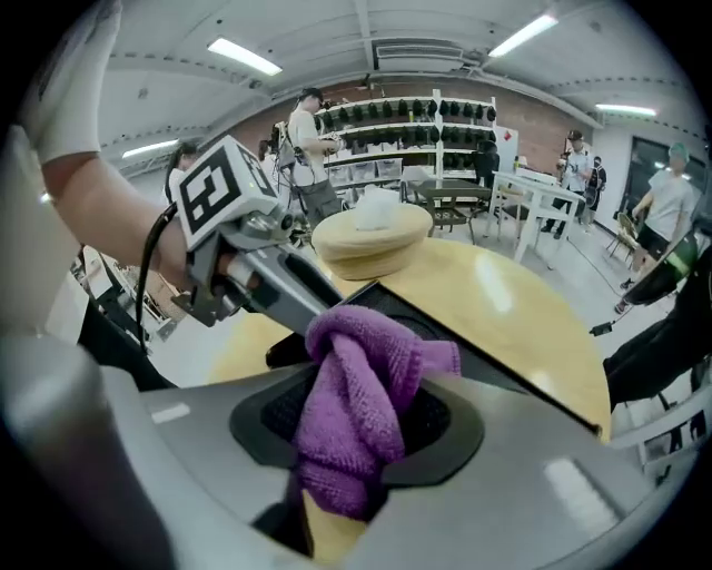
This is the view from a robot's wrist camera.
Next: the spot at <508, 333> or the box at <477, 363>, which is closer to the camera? the box at <477, 363>
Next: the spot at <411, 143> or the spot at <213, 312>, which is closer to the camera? the spot at <213, 312>
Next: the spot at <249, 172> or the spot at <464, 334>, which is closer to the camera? the spot at <249, 172>
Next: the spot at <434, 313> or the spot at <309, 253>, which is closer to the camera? the spot at <434, 313>
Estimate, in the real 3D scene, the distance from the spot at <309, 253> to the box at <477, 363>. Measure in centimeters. 216.5 centimetres
